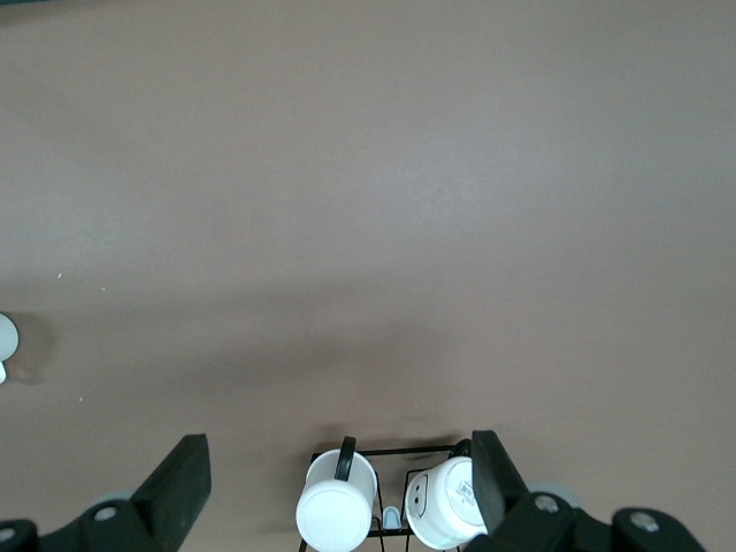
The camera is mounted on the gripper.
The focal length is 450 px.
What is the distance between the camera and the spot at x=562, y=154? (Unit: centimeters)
59.0 centimeters
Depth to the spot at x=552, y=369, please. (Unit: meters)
0.626 meters
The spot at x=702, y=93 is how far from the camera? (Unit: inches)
22.6 inches
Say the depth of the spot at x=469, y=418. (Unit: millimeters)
639 millimeters
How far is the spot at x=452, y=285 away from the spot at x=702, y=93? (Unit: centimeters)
40.8 centimeters
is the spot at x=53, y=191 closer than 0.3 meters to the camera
no
